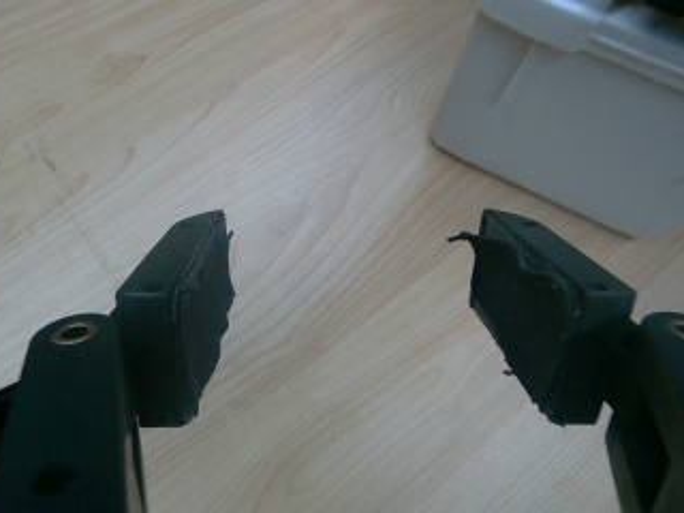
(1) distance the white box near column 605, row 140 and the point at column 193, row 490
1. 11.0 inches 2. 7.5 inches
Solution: 1
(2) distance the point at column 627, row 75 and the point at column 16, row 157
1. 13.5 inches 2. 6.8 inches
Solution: 1
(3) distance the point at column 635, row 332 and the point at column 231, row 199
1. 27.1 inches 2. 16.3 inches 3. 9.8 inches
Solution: 3
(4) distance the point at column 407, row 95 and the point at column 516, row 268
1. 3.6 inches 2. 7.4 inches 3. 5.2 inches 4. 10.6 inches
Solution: 4
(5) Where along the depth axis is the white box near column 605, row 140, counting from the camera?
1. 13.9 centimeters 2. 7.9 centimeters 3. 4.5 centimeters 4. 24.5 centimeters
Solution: 4
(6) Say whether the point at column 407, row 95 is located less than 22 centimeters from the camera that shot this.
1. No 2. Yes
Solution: 1
